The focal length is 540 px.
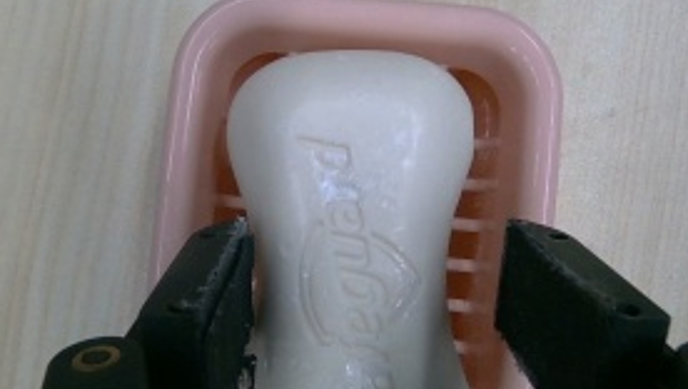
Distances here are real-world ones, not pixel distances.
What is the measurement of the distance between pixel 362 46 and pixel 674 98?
90 millimetres

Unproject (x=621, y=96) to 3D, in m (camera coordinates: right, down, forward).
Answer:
(0.076, -0.027, 0.151)

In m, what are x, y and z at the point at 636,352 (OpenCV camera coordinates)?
(0.037, 0.020, 0.068)

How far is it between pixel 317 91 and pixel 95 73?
9.7cm

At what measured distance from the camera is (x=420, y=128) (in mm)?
87

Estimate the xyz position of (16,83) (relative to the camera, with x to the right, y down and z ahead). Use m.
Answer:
(-0.095, -0.032, 0.156)

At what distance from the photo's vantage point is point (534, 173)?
0.118 m

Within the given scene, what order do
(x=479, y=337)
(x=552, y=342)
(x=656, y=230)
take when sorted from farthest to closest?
(x=656, y=230), (x=479, y=337), (x=552, y=342)

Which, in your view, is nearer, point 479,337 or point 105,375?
point 105,375

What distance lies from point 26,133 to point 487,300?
13.5cm

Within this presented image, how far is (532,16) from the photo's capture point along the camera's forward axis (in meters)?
0.153

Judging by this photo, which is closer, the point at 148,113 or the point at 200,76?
the point at 200,76

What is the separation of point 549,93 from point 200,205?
82 millimetres

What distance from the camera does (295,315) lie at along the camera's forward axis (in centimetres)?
8.3

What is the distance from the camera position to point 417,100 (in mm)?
88

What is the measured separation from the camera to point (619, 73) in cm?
15.2

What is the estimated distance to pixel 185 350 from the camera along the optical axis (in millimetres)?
64

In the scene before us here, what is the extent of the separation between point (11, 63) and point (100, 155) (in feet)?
0.127

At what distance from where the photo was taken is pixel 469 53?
0.123 metres

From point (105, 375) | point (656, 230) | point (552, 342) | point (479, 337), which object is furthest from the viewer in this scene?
point (656, 230)

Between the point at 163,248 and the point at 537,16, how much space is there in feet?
0.383

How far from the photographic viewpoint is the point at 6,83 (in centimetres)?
15.6
